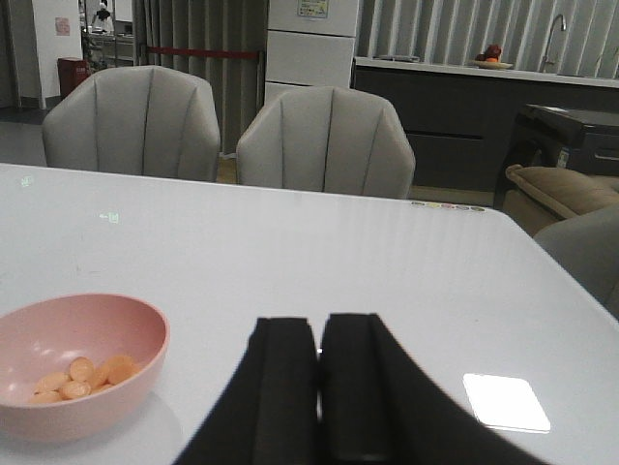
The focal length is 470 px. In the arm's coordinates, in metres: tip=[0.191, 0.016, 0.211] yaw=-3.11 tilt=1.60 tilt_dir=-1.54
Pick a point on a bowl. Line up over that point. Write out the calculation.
Bowl: at (72, 364)
Where the gripper would land: (319, 352)
Offset right in the image ≈ -0.182 m
Offset up in the image ≈ 0.215 m, ignoring height (the point only appears below the landing spot because of the viewpoint)
Image right, in the arm's axes = (cos(yaw), sin(yaw)) = (cos(-3.11), sin(-3.11)) = (-1.000, -0.032)
Image up, in the arm's axes = (-sin(yaw), cos(yaw)) = (0.032, -1.000)
Move = offset right × image right + offset up × image up = -0.182 × (-1.000, -0.032) + 0.215 × (0.032, -1.000) = (0.189, -0.209) m
Target = tip + move = (0.191, 0.016) + (0.189, -0.209) = (0.380, -0.193) m
Distance to move = √(0.189² + (-0.209)²) = 0.282 m
Lined up before the move (within 0.02 m)? 0.282 ≥ 0.02, so no
